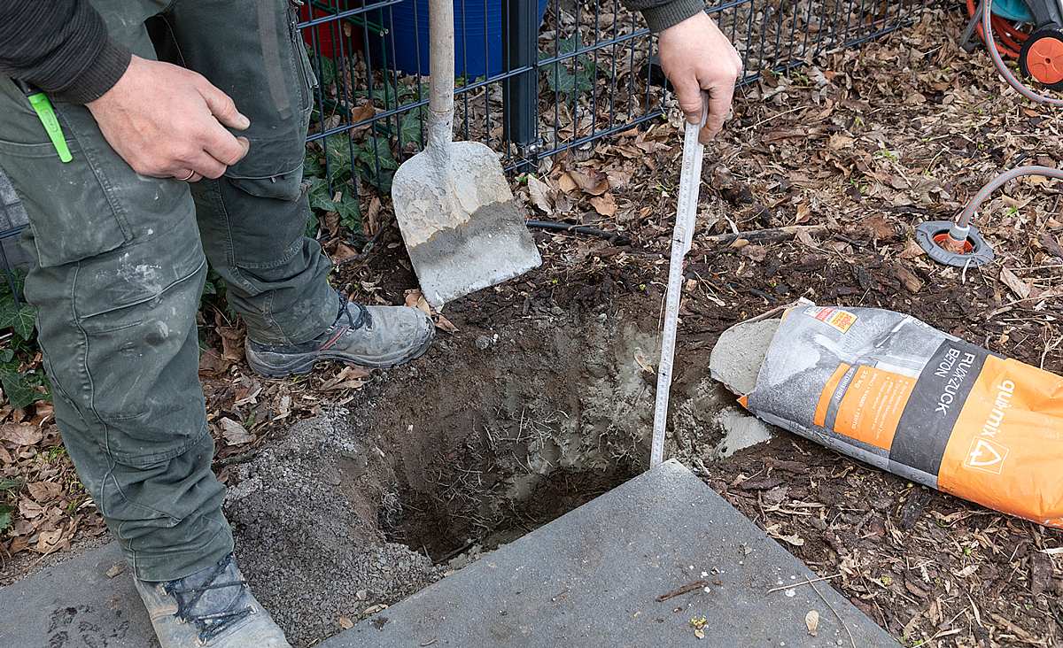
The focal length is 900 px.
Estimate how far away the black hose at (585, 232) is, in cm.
329.7
